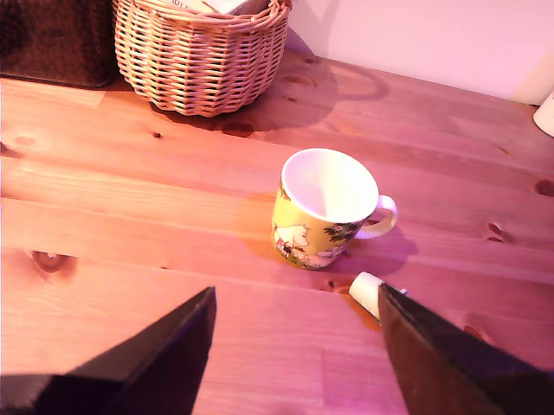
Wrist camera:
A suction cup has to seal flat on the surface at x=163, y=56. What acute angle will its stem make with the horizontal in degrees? Approximately 7°.
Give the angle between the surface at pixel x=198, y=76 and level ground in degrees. Approximately 88°.
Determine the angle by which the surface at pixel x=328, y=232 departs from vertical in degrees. Approximately 2°.
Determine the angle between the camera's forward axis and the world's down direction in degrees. Approximately 42°.
